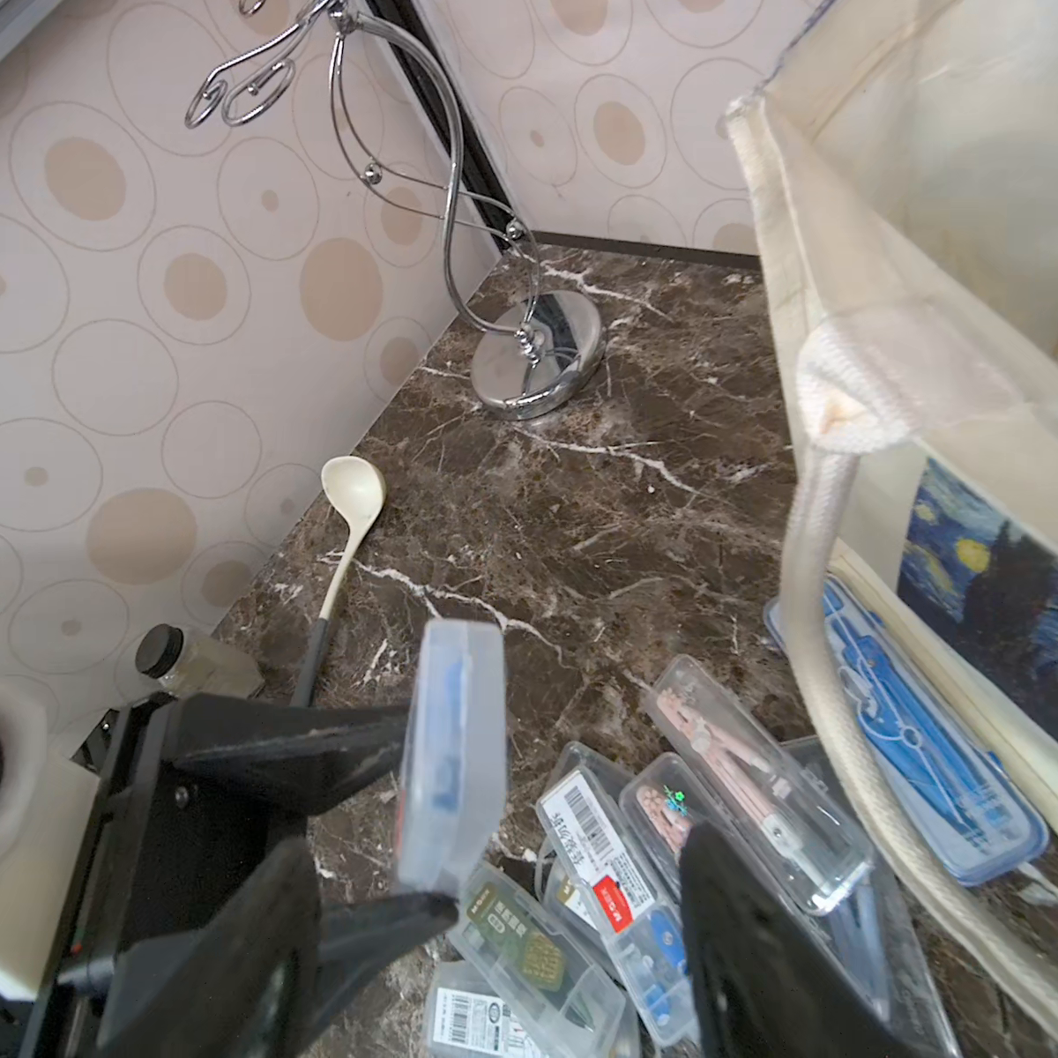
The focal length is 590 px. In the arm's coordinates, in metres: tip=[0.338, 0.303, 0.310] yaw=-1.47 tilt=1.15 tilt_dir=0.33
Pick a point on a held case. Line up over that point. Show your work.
Held case: pixel (450, 750)
Spot straight below the gripper: (755, 950)
Error right in the image ≈ -0.012 m
Error up in the image ≈ 0.019 m
Image right, in the arm's axes = (cos(yaw), sin(yaw)) = (cos(-1.47), sin(-1.47)) = (0.101, -0.995)
Image up, in the arm's axes = (-sin(yaw), cos(yaw)) = (0.995, 0.101)
Move = error right × image right + error up × image up = -0.012 × (0.101, -0.995) + 0.019 × (0.995, 0.101) = (0.018, 0.014) m
New position = tip + move = (0.338, 0.303) + (0.018, 0.014) = (0.356, 0.317) m
Length of the move = √(0.018² + 0.014²) = 0.023 m
Already lined up (within 0.02 m)? 0.023 ≥ 0.02, so no
